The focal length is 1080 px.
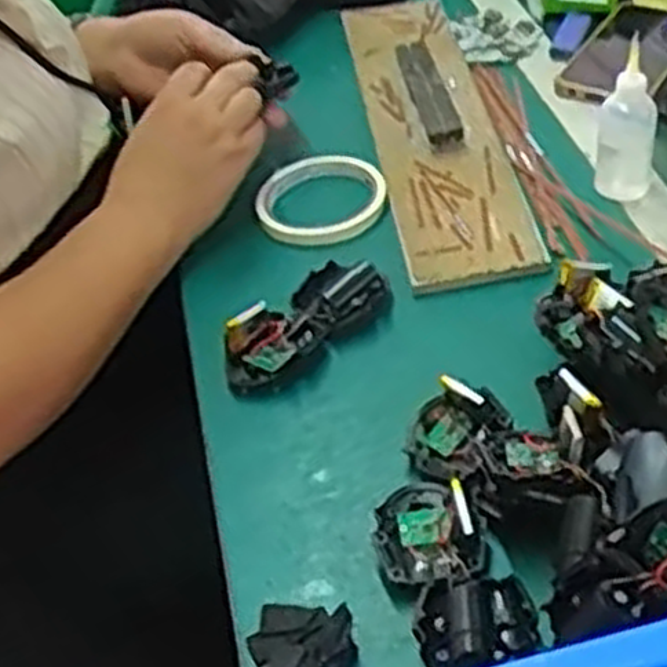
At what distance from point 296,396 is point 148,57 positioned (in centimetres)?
34.9

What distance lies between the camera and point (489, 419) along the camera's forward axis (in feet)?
1.836

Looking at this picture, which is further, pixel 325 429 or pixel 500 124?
pixel 500 124

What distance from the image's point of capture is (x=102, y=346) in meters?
0.685

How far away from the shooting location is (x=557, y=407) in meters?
0.550

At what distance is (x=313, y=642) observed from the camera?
1.652 feet

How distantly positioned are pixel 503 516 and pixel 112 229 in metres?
0.315

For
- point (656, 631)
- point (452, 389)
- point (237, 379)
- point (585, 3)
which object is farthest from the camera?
point (585, 3)

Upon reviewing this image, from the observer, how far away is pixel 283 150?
32.24 inches

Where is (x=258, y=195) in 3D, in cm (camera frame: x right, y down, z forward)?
(-5.2, -9.6, 75.6)

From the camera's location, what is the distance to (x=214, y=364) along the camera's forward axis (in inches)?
25.40

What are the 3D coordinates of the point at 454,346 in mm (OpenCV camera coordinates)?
(71, 8, 634)

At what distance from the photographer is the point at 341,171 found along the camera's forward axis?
0.792 m

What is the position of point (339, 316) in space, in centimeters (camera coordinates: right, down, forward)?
(0.4, -1.1, 66.6)

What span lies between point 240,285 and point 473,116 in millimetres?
246

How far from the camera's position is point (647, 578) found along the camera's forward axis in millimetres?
432

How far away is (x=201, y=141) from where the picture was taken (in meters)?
0.716

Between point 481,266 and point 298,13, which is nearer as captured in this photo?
point 481,266

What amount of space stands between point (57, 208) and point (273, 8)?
33.1cm

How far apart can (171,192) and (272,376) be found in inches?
5.90

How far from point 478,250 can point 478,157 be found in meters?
0.107

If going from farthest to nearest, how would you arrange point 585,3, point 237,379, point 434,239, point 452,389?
point 585,3
point 434,239
point 237,379
point 452,389

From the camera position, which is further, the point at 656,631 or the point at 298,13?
the point at 298,13
